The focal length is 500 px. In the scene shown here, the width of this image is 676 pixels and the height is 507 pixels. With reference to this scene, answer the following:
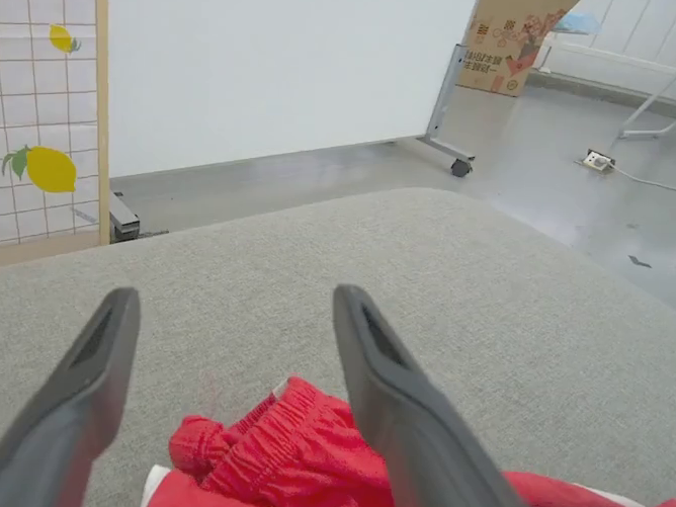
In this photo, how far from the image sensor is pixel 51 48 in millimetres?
637

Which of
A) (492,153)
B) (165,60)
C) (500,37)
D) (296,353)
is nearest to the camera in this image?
(296,353)

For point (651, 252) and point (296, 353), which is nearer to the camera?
point (296, 353)

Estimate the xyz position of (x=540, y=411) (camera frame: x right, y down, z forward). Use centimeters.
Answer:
(12.1, 9.6, 33.1)

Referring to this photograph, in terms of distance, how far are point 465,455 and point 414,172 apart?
160.8 cm

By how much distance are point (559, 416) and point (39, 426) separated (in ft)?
1.081

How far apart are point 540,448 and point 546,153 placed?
82.55 inches

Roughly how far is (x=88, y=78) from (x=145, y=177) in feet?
1.530

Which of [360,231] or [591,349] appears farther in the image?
[360,231]

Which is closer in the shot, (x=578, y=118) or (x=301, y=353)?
(x=301, y=353)

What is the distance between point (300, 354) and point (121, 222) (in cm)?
69.9

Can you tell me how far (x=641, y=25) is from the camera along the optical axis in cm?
341.6

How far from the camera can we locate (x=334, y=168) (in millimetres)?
1513

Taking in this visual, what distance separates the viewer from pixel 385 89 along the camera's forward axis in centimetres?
143.2

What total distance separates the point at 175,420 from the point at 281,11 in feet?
3.368

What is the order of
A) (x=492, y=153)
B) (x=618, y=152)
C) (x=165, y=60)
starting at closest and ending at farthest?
(x=165, y=60), (x=492, y=153), (x=618, y=152)

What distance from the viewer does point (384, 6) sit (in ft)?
4.161

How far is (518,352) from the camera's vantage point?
376mm

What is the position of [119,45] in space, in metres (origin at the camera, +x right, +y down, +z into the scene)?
(-0.396, -0.390, 0.848)

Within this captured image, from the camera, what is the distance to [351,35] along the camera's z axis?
1.243 m

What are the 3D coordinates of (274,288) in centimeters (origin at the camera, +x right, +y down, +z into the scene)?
(-4.6, 2.5, 35.9)

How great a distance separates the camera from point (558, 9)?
107.40 inches

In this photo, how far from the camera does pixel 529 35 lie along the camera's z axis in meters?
2.799
